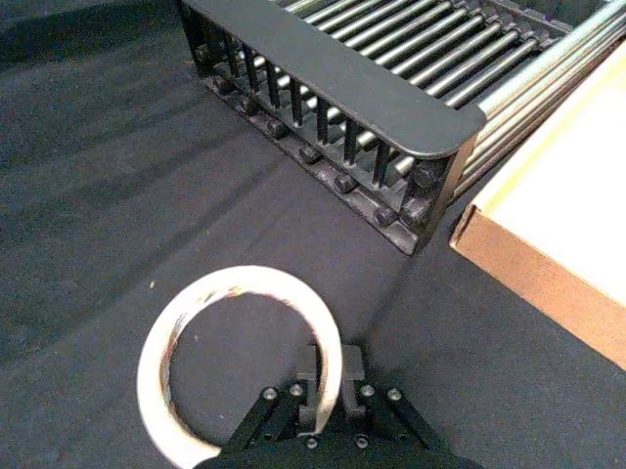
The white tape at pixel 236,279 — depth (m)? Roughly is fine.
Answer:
approx. 0.20 metres
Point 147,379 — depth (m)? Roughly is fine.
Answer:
approx. 0.17 metres
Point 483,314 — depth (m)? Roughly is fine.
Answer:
approx. 0.19 metres
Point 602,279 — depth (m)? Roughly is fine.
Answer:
approx. 0.20 metres
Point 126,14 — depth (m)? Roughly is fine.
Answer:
approx. 0.36 metres
